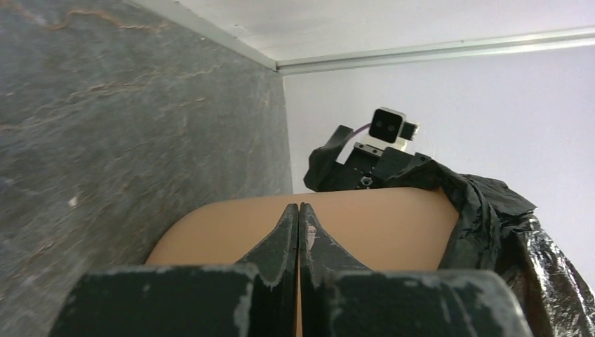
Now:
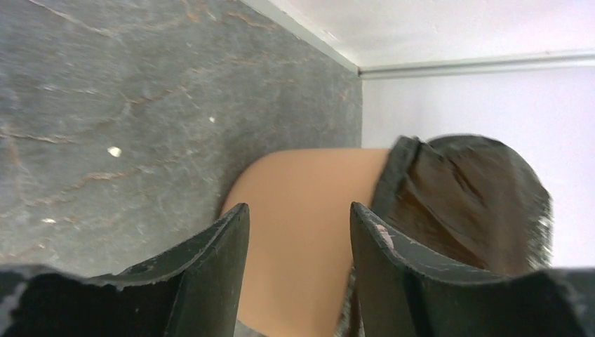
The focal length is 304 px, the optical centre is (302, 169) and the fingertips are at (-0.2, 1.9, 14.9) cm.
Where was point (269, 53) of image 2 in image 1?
[163, 66]
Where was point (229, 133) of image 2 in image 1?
[114, 208]
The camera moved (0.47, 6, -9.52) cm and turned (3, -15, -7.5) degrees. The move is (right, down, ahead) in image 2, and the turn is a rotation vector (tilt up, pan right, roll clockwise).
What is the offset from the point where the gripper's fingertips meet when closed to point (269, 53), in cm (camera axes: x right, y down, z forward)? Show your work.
Same point in image 1: (163, 66)
Lens distortion: small
With the camera's turn undone = (163, 66) rotated by (-3, 15, 7.5) degrees = (264, 79)
Shift in y = 79 - 53 = 26 px
Pixels from centre = 79 - 169 = -90 px
Depth = (focal length * move down - pixels from centre * move ahead) / shift = (304 * 6 - (-90) * (-9.52)) / 26 = (1824 - 856.8) / 26 = 967.2 / 26 = 37.2 cm
Right of the camera = (x - centre x) * depth / focal length = (269 - 302) * 37.2 / 304 = -4.0 cm
Down from the camera = (y - centre y) * depth / focal length = (53 - 169) * 37.2 / 304 = -14.2 cm
From the fingertips = (right, down, depth) - fingertips = (-4.0, -14.2, 37.2) - (-0.2, 1.9, 14.9) = (-3.8, -16.1, 22.3) cm
Is that point where the fingertips would close? no
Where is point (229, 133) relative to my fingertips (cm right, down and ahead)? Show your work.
Same point in image 1: (114, 208)
Lens distortion: small
With the camera's turn undone = (114, 208) rotated by (-3, 15, 7.5) degrees = (206, 202)
Shift in y = 202 - 133 = 69 px
Pixels from centre = 202 - 169 = 33 px
Depth = (focal length * move down - pixels from centre * move ahead) / shift = (304 * 6 - 33 * (-9.52)) / 69 = (1824 - (-314.16)) / 69 = 2138.16 / 69 = 31.0 cm
Right of the camera = (x - centre x) * depth / focal length = (229 - 302) * 31.0 / 304 = -7.4 cm
Down from the camera = (y - centre y) * depth / focal length = (133 - 169) * 31.0 / 304 = -3.7 cm
From the fingertips = (right, down, depth) - fingertips = (-7.4, -3.7, 31.0) - (-0.2, 1.9, 14.9) = (-7.2, -5.6, 16.1) cm
Is that point where the fingertips would close? no
